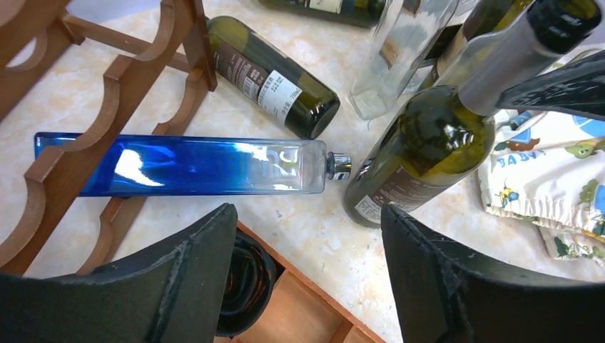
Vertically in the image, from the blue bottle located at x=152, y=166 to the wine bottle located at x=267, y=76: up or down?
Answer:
up
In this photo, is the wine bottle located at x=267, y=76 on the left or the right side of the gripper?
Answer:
left
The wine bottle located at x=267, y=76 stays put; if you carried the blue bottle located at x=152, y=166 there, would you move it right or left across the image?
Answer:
right
